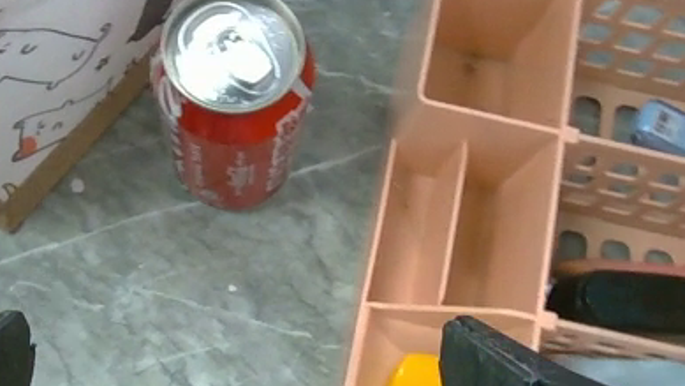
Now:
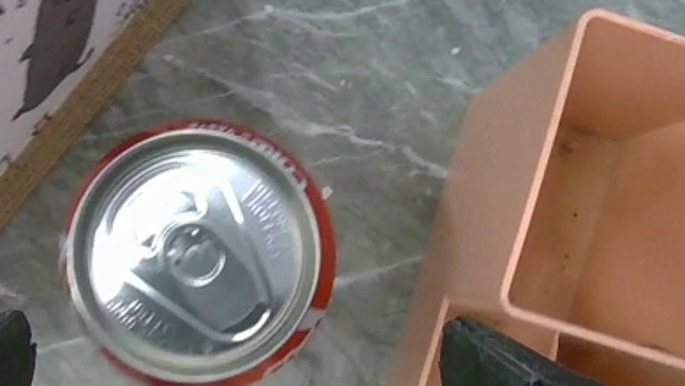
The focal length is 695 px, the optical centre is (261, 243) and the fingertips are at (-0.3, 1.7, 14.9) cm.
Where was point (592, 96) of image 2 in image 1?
[473, 16]
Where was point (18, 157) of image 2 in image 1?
[115, 86]
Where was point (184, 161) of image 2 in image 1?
[229, 4]
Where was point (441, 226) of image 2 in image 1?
[390, 120]
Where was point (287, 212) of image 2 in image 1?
[285, 26]
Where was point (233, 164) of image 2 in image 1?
[255, 6]
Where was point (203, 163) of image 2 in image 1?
[239, 6]
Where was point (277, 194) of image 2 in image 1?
[280, 20]
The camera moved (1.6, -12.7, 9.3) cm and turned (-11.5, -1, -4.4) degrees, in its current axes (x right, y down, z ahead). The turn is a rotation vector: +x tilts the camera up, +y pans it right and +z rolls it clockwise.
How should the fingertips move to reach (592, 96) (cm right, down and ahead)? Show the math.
Same point in image 1: (473, 16)
Lens distortion: small
Corrected for the turn = (473, 16) rotated by (11.5, 1, 4.4) degrees = (530, -133)
Parallax in y = -133 - 96 = -229 px
Pixels from centre = -133 - 243 = -376 px
Depth = (focal length * move down - pixels from centre * move ahead) / parallax = (695 * (-12.7) - (-376) * 9.3) / (-229) = (-8826.5 - (-3496.8)) / (-229) = -5329.7 / (-229) = 23.3 cm
Right of the camera = (x - centre x) * depth / focal length = (592 - 261) * 23.3 / 695 = 11.1 cm
Down from the camera = (y - centre y) * depth / focal length = (96 - 243) * 23.3 / 695 = -4.9 cm
From the fingertips = (right, down, depth) - fingertips = (11.1, -4.9, 23.3) - (-0.3, 1.7, 14.9) = (11.4, -6.6, 8.4) cm
If I closed now, would that point be between the fingertips? no
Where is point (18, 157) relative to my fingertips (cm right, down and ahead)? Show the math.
Same point in image 1: (115, 86)
Lens distortion: small
Corrected for the turn = (115, 86) rotated by (11.5, 1, 4.4) degrees = (137, -80)
Parallax in y = -80 - 157 = -237 px
Pixels from centre = -80 - 243 = -323 px
Depth = (focal length * move down - pixels from centre * move ahead) / parallax = (695 * (-12.7) - (-323) * 9.3) / (-237) = (-8826.5 - (-3003.9)) / (-237) = -5822.6 / (-237) = 24.6 cm
Right of the camera = (x - centre x) * depth / focal length = (18 - 261) * 24.6 / 695 = -8.6 cm
Down from the camera = (y - centre y) * depth / focal length = (157 - 243) * 24.6 / 695 = -3.0 cm
From the fingertips = (right, down, depth) - fingertips = (-8.6, -3.0, 24.6) - (-0.3, 1.7, 14.9) = (-8.3, -4.7, 9.7) cm
If I closed now, would that point be between the fingertips? no
